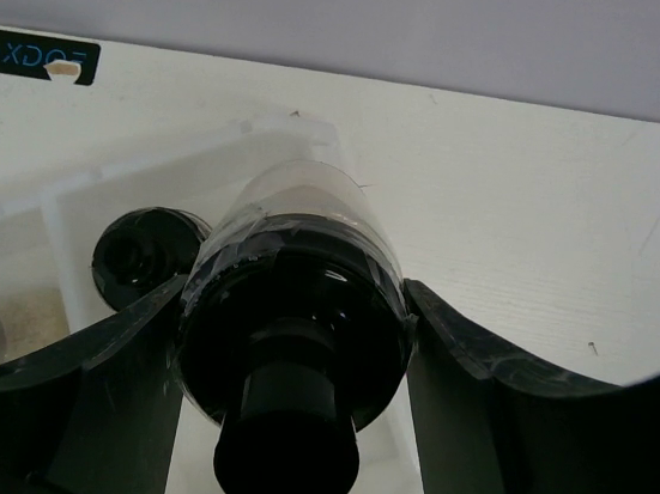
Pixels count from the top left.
> Estimate depth: the round black cap at (x=286, y=462).
A. 8.4 cm B. 4.3 cm
A
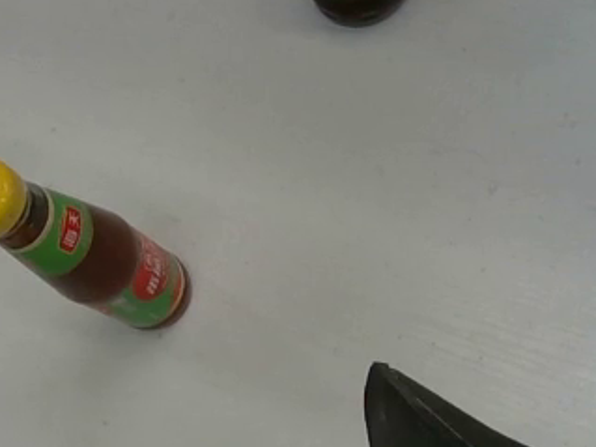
> Estimate depth: the spot at (x=576, y=0).
A. 47.1 cm B. 25.8 cm
A
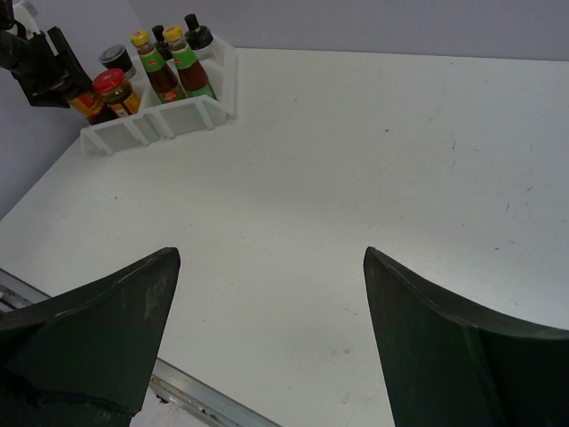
> Estimate depth: the tray at (x=169, y=116).
A. 38.8 cm B. 69.2 cm C. 123.4 cm D. 220.0 cm
B
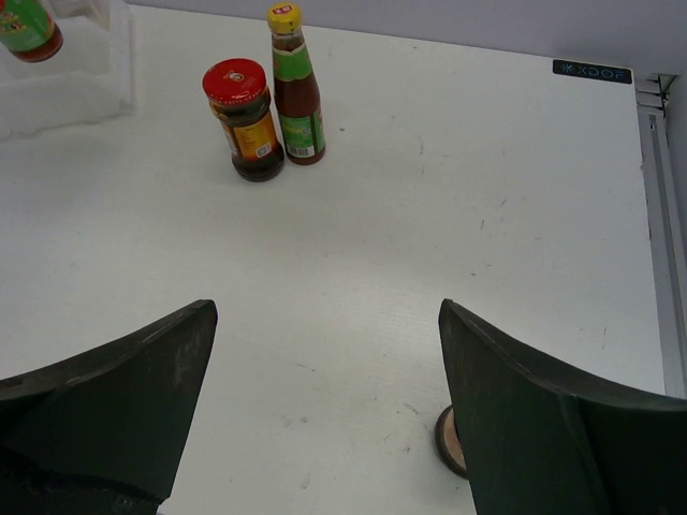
> Estimate depth: the jar at (x=245, y=118).
A. 128.3 cm B. 44.6 cm C. 75.7 cm
B
